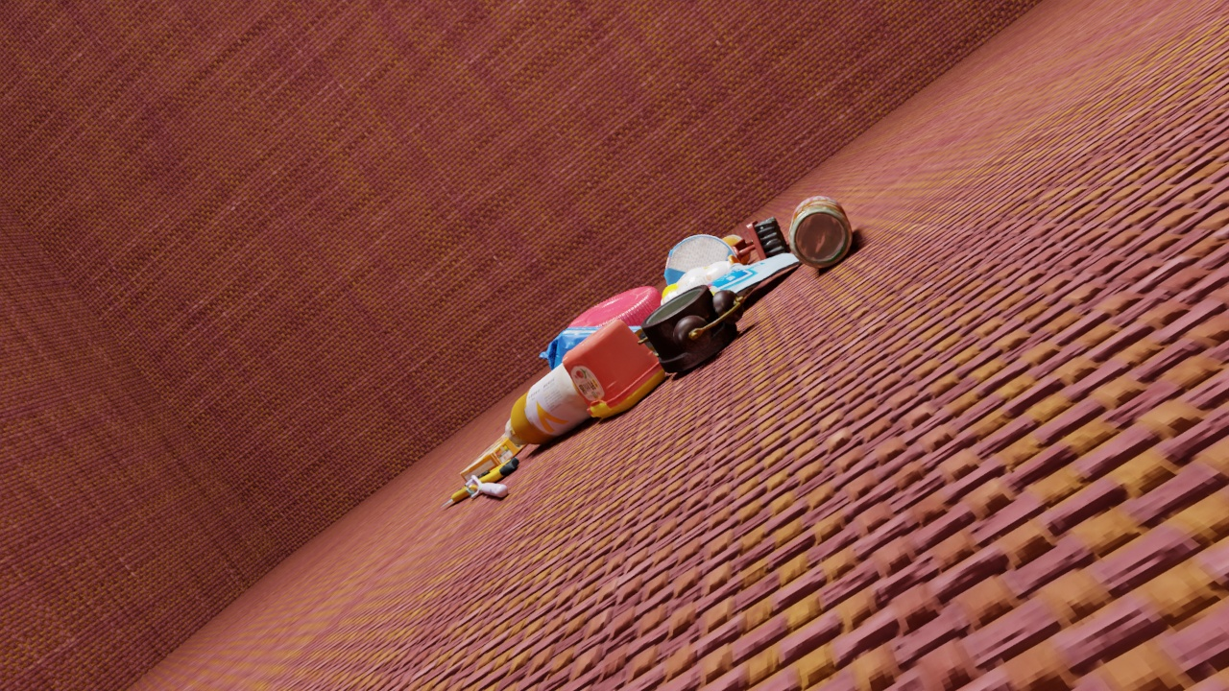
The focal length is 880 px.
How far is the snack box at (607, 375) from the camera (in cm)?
90.4
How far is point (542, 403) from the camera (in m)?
0.989
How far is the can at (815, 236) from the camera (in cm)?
87.1
